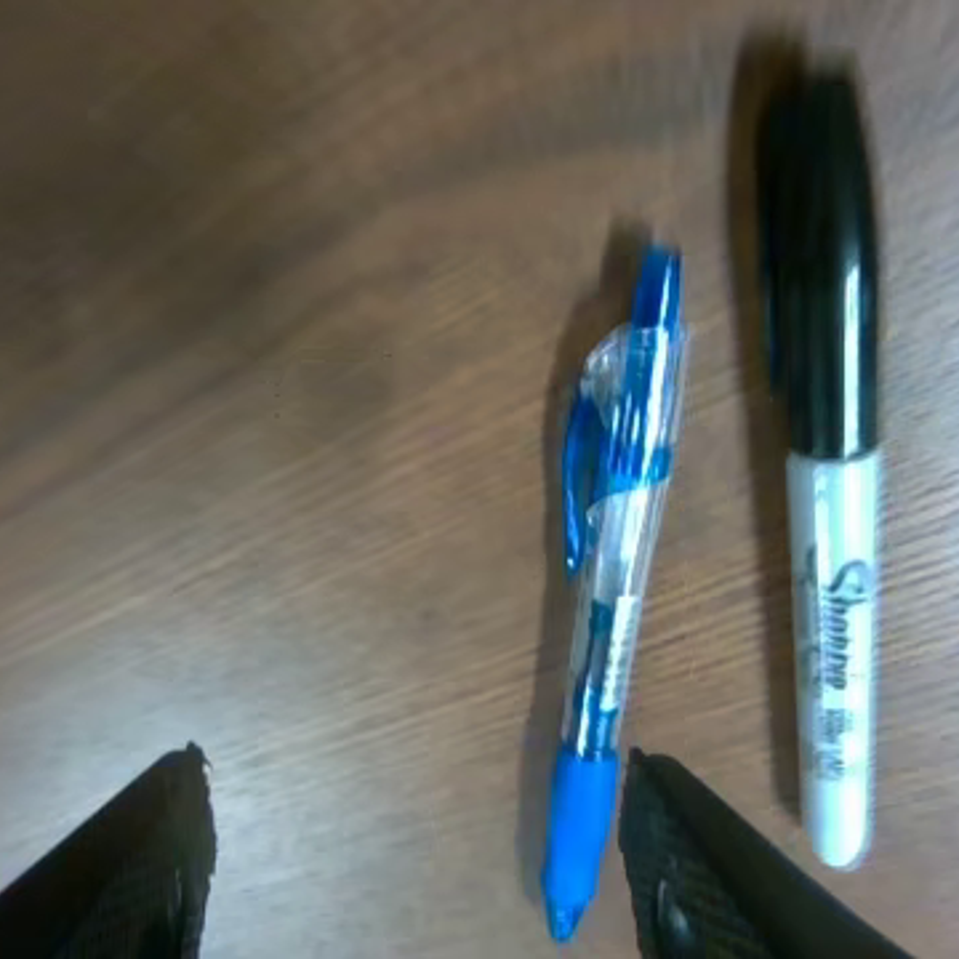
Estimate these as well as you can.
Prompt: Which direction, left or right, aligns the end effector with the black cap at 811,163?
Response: For alignment with the black cap at 811,163, the direction of travel is right.

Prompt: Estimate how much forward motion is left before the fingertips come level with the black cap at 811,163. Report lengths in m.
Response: In the gripper's forward direction, the gap from the tips to the black cap at 811,163 measures 0.043 m.

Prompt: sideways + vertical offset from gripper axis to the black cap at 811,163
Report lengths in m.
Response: To center the black cap at 811,163 on the tool axis, the gripper moves 0.049 m to the right and 0.062 m up.

